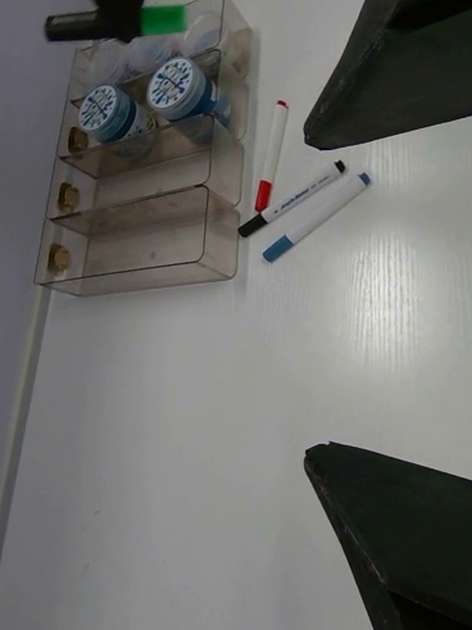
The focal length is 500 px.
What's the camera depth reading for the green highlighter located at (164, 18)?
The camera is 347 mm from the green highlighter located at (164, 18).
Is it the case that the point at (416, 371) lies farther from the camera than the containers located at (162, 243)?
No.
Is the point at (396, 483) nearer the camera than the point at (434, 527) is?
No.
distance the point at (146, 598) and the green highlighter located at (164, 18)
Close to 494 mm.
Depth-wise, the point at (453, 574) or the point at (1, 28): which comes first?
It's the point at (453, 574).
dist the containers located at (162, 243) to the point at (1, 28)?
The distance is about 373 mm.
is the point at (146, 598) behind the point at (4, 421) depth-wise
No.
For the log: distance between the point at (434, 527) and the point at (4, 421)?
Around 638 mm.
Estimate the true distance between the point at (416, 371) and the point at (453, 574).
About 323 mm.
